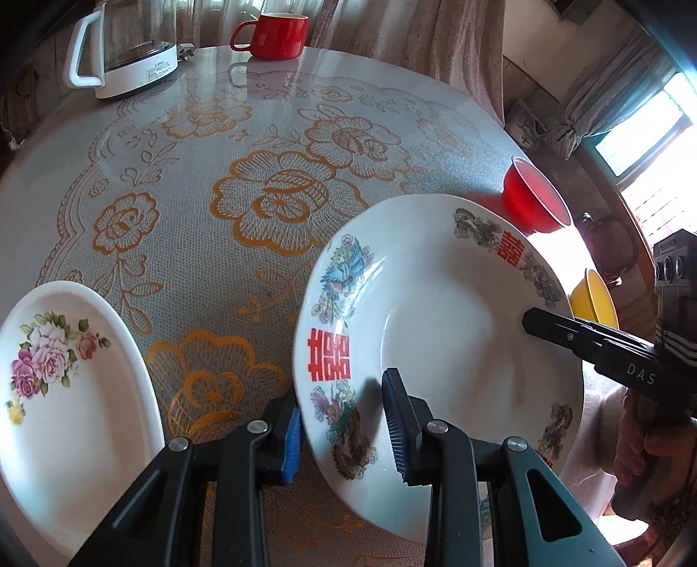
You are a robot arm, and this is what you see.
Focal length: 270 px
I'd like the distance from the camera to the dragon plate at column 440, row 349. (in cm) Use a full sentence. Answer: In camera coordinates, the dragon plate at column 440, row 349 has a depth of 14.9 centimetres.
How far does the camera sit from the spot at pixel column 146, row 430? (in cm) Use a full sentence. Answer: The depth of the spot at pixel column 146, row 430 is 8.1 centimetres.
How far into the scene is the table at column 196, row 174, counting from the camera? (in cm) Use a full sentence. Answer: The range from the camera to the table at column 196, row 174 is 16.3 centimetres.
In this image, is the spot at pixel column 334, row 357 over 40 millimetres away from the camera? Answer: yes
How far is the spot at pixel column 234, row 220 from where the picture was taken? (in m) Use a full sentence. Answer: The spot at pixel column 234, row 220 is at a depth of 0.158 metres.
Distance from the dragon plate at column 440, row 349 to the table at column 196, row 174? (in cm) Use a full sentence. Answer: The vector from the table at column 196, row 174 to the dragon plate at column 440, row 349 has a length of 21.1 centimetres.
